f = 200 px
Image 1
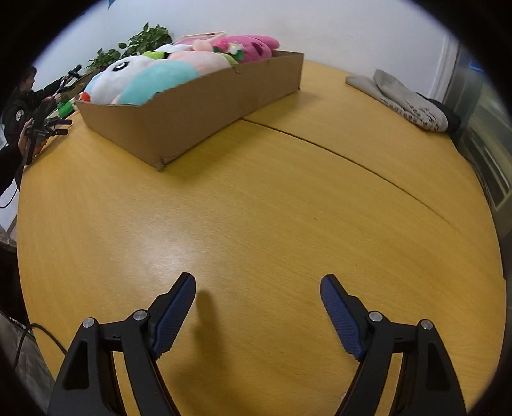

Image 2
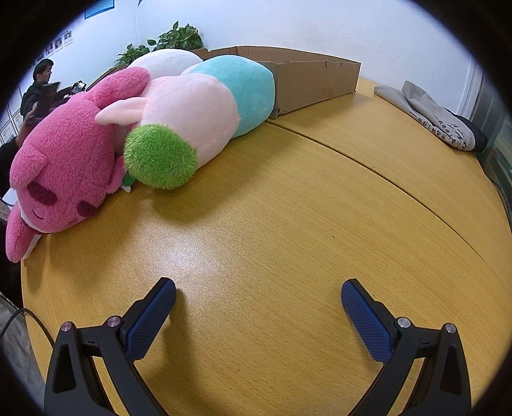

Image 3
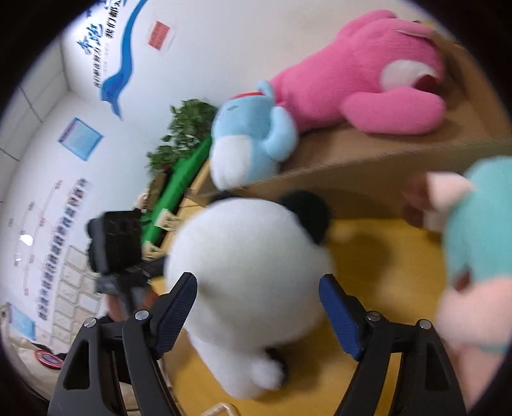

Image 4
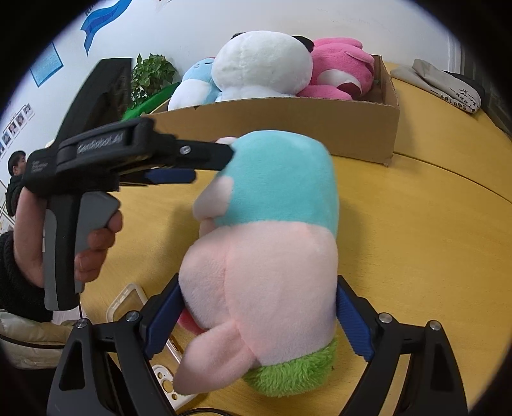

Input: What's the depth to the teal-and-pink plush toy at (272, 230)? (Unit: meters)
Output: About 0.107 meters
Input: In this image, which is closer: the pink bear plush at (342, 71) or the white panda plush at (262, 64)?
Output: The white panda plush
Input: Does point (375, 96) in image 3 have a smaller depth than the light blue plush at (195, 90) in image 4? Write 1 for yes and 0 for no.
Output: 1
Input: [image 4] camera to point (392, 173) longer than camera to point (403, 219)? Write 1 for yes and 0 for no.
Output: 1
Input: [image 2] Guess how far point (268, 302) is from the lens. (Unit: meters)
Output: About 0.113 meters
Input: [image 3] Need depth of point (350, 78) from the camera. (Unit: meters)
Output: About 0.182 meters
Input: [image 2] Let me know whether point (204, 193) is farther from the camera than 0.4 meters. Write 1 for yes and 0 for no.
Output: 0
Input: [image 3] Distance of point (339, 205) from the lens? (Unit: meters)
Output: About 0.173 meters
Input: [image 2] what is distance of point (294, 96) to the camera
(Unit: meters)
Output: About 0.229 meters
